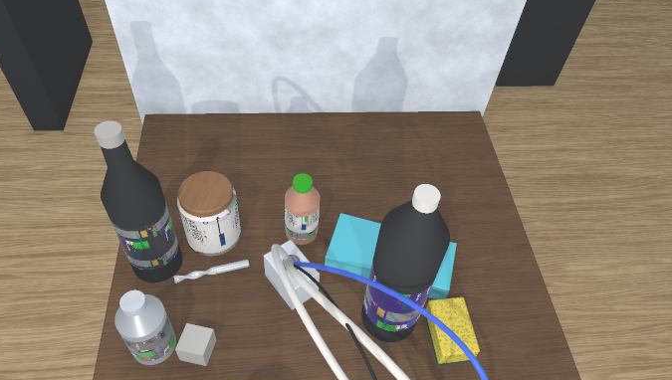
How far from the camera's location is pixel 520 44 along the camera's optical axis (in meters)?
2.134

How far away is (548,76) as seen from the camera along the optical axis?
7.494 ft

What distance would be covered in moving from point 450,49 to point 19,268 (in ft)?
4.631

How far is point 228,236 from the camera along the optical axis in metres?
0.853

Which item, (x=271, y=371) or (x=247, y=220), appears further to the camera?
(x=247, y=220)

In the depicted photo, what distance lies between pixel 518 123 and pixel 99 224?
5.342 feet

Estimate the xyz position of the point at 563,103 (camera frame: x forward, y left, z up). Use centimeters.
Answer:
(226.8, -100.3, 37.9)

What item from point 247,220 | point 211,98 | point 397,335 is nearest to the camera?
point 397,335

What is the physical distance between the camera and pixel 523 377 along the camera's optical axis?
0.783 m

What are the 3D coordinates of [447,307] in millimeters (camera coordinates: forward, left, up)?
(803, -171, -181)

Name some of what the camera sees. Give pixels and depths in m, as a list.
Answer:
- block (196, 344): 0.747 m
- sponge (458, 323): 0.788 m
- bottle (405, 265): 0.631 m

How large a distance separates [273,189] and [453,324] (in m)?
0.403

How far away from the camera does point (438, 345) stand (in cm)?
77.4

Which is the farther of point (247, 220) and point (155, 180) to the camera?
point (247, 220)

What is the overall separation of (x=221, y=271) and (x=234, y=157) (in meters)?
0.252

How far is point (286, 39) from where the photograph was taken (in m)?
0.963

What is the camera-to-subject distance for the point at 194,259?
2.876 feet

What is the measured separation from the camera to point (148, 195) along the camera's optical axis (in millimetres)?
708
